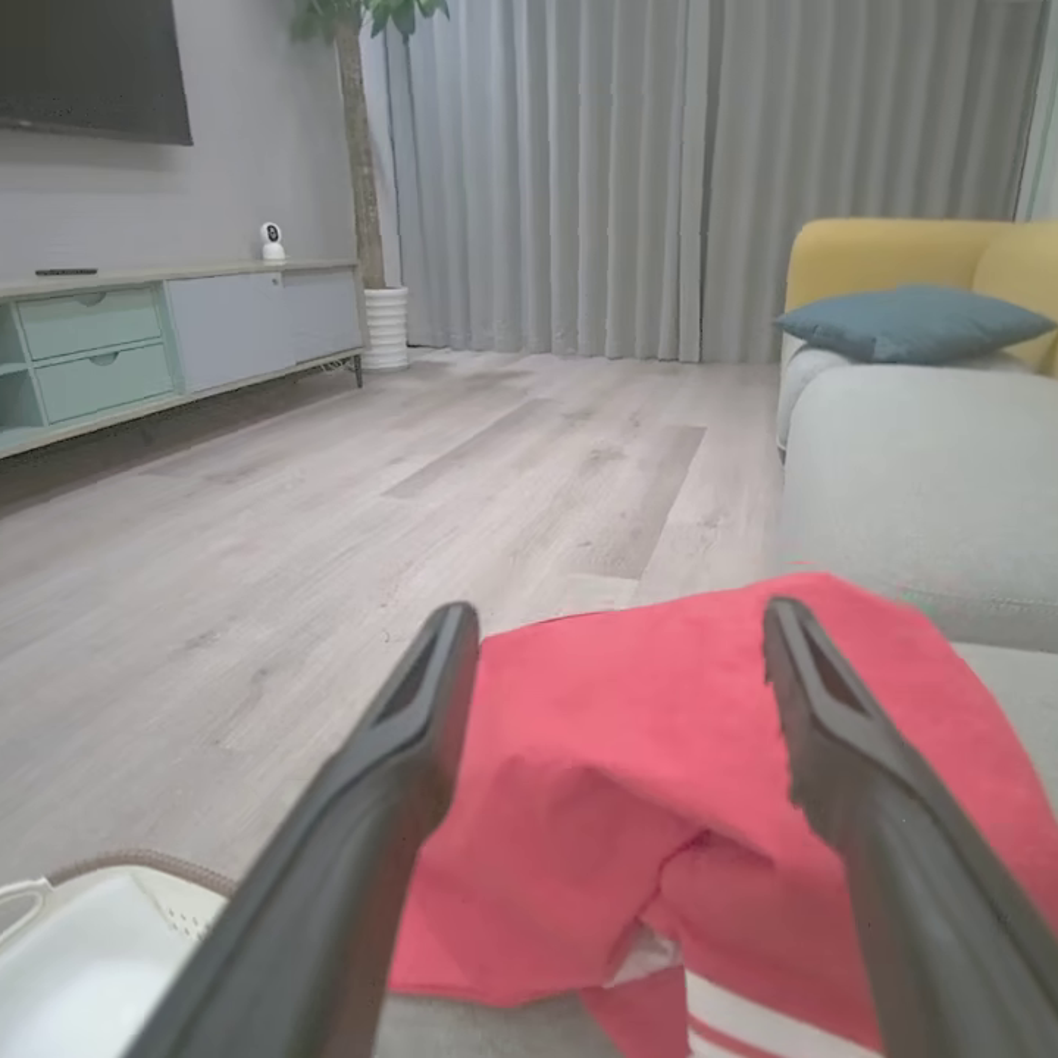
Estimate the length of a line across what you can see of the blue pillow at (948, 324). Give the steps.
Real span ≈ 63.7 cm
Edge pixels: (778, 324), (1055, 324)
Span in the image = 1055 − 778 = 277 px
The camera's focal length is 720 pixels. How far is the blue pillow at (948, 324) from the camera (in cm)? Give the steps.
Distance = focal length × real span ÷ span in the image = 720 × 63.7 ÷ 277 = 165.6 cm
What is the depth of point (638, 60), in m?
3.253
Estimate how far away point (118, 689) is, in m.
1.025
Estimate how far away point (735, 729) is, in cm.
19.3
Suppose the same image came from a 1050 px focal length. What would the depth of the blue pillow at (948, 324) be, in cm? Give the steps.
Distance = focal length × real span ÷ span in the image = 1050 × 63.7 ÷ 277 = 241.5 cm
